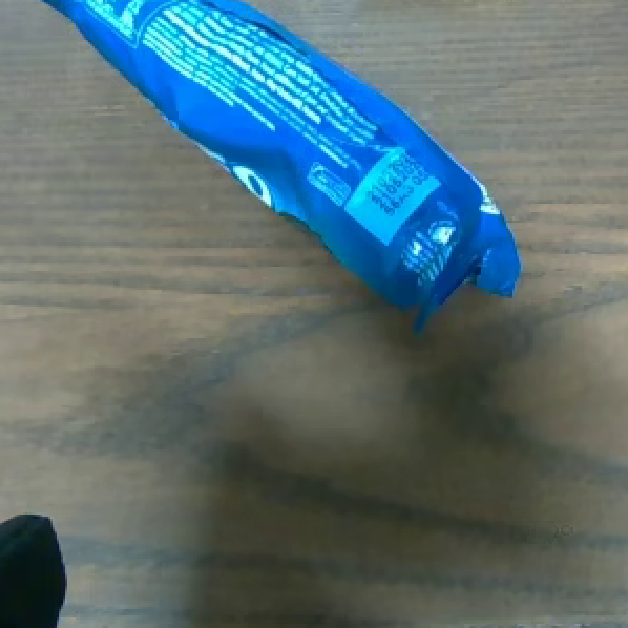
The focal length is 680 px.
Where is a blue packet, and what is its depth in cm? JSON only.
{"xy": [324, 148], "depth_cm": 18.9}
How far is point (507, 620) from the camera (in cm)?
18.0
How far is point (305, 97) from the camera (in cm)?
19.3
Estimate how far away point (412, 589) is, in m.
0.183
